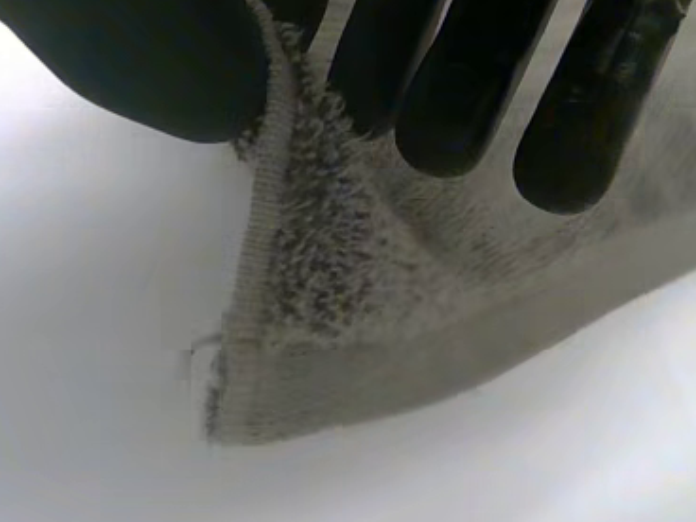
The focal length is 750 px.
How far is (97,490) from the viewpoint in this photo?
0.749 feet

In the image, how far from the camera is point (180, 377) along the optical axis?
235 millimetres

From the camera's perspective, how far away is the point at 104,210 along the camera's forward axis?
0.231 meters

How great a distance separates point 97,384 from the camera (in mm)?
229

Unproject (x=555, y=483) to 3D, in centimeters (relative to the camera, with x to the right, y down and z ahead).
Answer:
(7.8, 8.3, 29.1)

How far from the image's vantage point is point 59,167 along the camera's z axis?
229mm

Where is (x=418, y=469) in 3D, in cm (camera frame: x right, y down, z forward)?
(2.4, 7.1, 26.4)

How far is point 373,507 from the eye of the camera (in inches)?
10.13

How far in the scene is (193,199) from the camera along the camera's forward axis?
23.6cm

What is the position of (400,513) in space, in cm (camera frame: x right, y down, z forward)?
(1.8, 8.5, 26.1)

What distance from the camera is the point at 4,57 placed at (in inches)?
8.98

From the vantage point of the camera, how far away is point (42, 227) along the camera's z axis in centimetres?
22.7
